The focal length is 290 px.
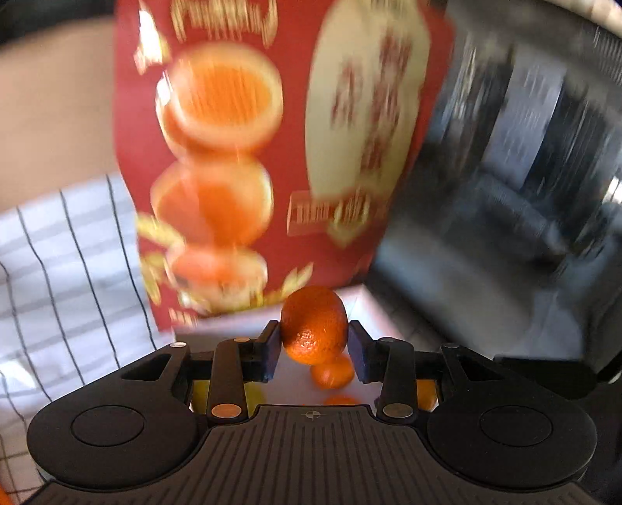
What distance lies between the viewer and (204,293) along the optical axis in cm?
23.4

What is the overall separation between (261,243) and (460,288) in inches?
8.67

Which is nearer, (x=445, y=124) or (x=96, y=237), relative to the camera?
(x=96, y=237)

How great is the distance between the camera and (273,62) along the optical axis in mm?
149

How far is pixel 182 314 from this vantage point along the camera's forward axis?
9.89 inches

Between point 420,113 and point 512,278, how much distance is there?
196mm

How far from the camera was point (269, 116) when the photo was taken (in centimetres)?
16.7

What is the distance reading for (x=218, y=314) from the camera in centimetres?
24.9

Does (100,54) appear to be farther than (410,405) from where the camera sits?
Yes

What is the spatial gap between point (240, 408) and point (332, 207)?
0.618 feet

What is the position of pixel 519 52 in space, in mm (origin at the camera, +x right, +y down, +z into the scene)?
(203, -199, 175)

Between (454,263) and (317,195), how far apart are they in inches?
7.09

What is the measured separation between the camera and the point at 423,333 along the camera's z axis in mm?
357

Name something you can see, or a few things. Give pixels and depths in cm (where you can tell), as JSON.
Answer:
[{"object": "checked cloth", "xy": [70, 272], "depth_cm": 21.6}, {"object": "yellowish fruit", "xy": [202, 392]}, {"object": "pink box", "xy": [248, 322], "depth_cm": 24.9}, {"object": "deep-orange mandarin", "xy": [313, 324], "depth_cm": 12.9}]

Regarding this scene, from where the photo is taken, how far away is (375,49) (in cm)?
17.0

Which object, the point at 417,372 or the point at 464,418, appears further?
the point at 417,372

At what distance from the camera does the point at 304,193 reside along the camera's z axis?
0.211 metres

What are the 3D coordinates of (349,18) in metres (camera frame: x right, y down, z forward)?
(0.026, -0.164, 0.150)
